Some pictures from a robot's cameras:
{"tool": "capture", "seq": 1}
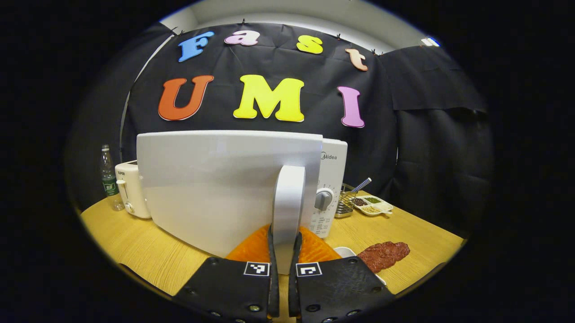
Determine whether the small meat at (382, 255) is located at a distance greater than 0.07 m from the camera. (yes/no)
Yes

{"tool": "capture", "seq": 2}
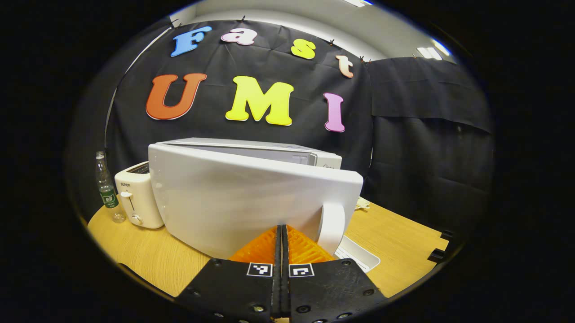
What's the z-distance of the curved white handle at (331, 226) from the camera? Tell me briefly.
0.115 m from the camera.

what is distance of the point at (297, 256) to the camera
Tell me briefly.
0.084 m, roughly.

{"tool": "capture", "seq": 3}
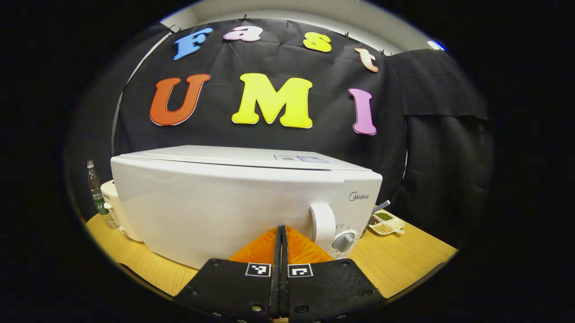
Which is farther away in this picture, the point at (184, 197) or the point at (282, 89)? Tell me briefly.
The point at (282, 89) is further.

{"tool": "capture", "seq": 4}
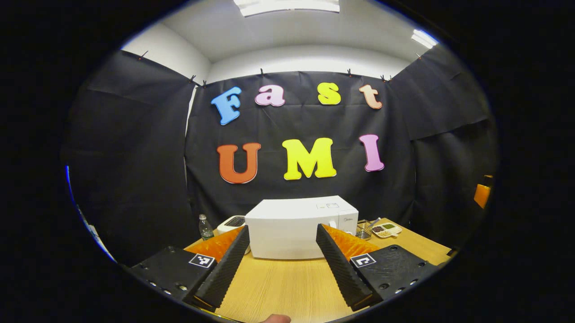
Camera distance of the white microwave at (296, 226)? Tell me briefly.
The depth is 0.425 m.

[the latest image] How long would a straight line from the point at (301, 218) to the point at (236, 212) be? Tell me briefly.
It comes to 0.587 m.

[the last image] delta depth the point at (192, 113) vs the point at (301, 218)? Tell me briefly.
It's 0.486 m farther away.

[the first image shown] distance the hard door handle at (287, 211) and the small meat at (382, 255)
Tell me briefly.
Approximately 0.182 m.

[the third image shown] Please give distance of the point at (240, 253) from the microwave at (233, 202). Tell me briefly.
Roughly 0.055 m in a straight line.

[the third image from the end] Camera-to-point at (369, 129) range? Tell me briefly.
Looks like 0.940 m.

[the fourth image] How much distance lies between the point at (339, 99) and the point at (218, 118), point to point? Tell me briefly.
Roughly 0.937 m in a straight line.

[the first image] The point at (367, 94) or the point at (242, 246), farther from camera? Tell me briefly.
The point at (367, 94) is further.

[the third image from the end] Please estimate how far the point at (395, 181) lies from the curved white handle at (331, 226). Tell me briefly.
~1.033 m

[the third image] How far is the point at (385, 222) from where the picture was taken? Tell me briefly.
0.369 m, roughly.

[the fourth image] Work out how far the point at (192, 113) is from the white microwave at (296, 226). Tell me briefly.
1.141 m

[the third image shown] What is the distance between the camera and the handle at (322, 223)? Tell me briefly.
Estimated at 0.120 m.

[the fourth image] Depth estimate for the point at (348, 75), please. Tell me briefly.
0.975 m, roughly.

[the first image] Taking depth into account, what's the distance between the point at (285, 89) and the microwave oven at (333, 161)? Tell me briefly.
About 0.583 m, straight-line.

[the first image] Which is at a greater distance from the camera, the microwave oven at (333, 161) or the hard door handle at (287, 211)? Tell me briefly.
The microwave oven is further away.

